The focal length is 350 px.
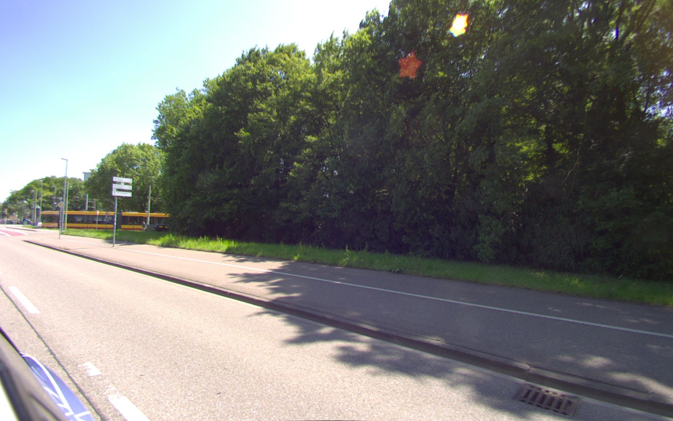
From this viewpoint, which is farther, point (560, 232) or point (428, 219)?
point (428, 219)

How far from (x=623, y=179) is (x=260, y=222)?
76.7 ft

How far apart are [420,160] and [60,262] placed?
15944mm

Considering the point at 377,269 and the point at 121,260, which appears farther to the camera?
the point at 121,260

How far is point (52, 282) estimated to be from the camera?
8.96 meters

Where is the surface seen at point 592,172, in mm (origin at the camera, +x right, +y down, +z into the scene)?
(9804, -1363, 13133)

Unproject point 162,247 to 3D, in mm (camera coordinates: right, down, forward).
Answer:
(-9954, 2187, 20633)

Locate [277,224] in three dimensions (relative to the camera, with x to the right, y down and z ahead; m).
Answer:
(-3.75, 1.04, 24.12)

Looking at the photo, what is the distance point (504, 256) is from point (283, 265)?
8.46 m

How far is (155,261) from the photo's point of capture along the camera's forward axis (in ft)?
46.7

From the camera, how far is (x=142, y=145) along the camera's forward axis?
7985 centimetres

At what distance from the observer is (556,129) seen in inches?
575

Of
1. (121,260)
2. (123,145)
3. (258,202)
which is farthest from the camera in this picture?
(123,145)

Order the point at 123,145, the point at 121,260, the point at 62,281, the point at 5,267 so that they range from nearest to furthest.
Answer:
the point at 62,281, the point at 5,267, the point at 121,260, the point at 123,145

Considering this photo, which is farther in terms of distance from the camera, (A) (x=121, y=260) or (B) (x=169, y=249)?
(B) (x=169, y=249)

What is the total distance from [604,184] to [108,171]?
281ft

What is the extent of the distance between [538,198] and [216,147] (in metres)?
24.5

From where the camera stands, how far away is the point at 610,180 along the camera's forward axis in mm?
11787

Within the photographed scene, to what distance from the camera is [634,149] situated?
12.0m

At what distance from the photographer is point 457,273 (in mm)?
9435

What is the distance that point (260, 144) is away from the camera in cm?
2888

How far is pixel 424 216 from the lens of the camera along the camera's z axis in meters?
15.8

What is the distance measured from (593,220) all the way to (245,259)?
12.6 metres
